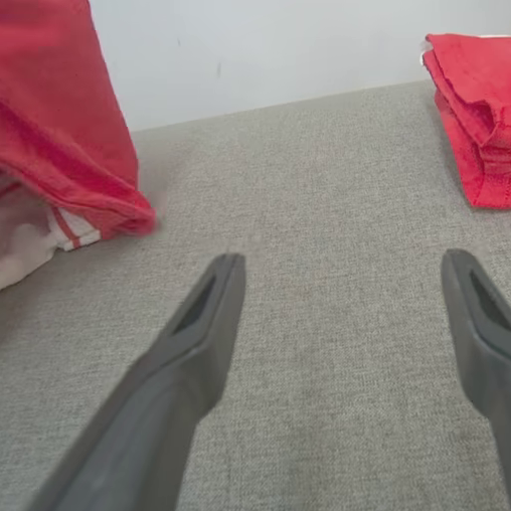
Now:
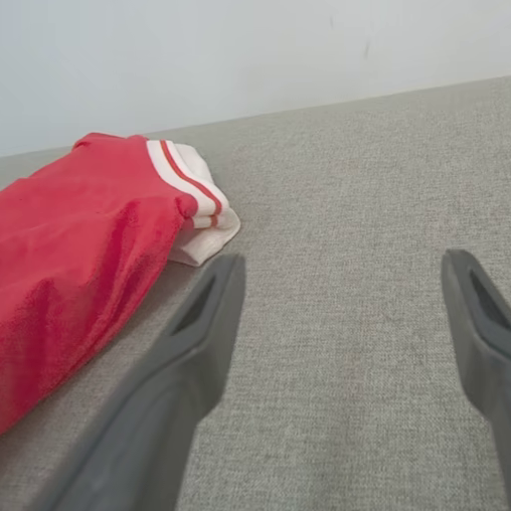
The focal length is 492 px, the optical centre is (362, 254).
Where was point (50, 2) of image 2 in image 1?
out of view
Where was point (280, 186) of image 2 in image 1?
hidden
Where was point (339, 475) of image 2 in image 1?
hidden
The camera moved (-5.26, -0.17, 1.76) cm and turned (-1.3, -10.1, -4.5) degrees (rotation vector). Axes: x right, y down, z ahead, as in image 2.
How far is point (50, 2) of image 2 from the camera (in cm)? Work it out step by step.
Match in image 1: out of view, so can't triangulate
Estimated depth ≈ 56.9 cm
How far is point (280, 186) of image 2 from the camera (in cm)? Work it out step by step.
Match in image 1: hidden, so can't triangulate
Estimated depth ≈ 30.4 cm
